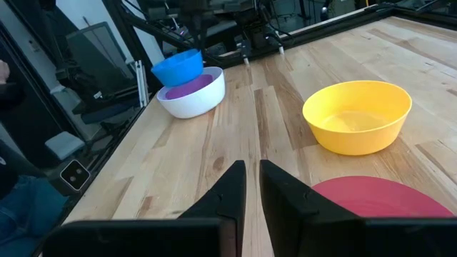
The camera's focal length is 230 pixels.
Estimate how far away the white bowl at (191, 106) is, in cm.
50.6
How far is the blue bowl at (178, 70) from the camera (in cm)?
48.4
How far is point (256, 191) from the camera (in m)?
0.286
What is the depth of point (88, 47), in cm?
217.4
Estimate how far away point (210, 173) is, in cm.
34.2
